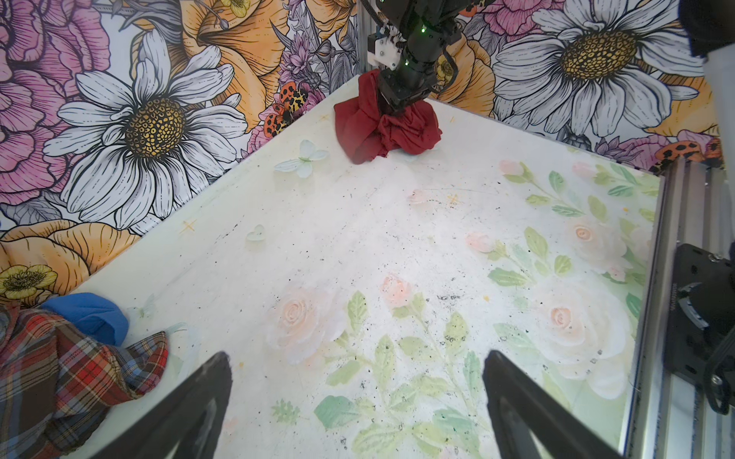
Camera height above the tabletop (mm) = 371
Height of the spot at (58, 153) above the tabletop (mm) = 160
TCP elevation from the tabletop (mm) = 265
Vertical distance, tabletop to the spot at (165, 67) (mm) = 194
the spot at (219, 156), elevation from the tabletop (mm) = 23
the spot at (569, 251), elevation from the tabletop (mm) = 0
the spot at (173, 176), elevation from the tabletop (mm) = 43
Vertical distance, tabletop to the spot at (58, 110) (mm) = 202
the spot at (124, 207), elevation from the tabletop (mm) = 46
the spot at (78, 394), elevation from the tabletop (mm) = 47
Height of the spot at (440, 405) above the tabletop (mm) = 0
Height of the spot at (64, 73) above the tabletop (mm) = 233
